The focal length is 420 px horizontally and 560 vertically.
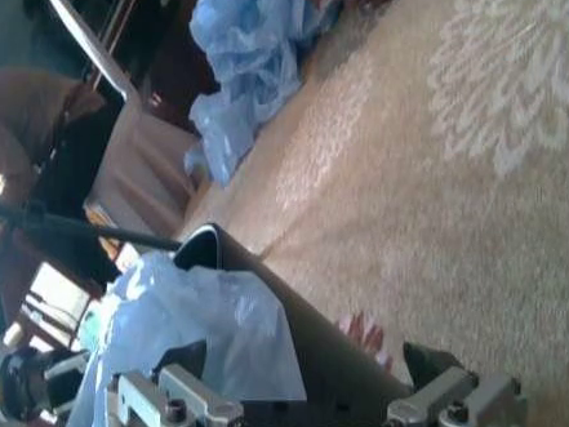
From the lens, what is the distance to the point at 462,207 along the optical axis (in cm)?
50.5

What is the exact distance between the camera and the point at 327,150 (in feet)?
2.973

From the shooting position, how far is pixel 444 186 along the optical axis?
0.547 m

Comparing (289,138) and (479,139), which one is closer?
(479,139)

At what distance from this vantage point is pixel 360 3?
1.152 metres

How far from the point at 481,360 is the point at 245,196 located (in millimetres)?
917

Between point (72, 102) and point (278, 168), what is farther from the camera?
point (72, 102)

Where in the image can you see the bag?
[199,324]

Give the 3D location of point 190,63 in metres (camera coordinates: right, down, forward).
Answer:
(-0.500, -0.595, 2.222)

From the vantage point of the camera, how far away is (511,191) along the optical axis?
0.454 meters

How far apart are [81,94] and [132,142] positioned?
0.258 m

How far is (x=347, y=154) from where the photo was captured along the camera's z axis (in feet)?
2.676

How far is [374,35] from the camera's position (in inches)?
38.25

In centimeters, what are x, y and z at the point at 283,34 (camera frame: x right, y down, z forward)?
(-0.5, -40.9, 127.9)

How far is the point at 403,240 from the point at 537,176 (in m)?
0.179

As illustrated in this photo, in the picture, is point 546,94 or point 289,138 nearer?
point 546,94

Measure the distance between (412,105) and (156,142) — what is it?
1.426m

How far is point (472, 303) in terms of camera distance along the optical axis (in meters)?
0.434
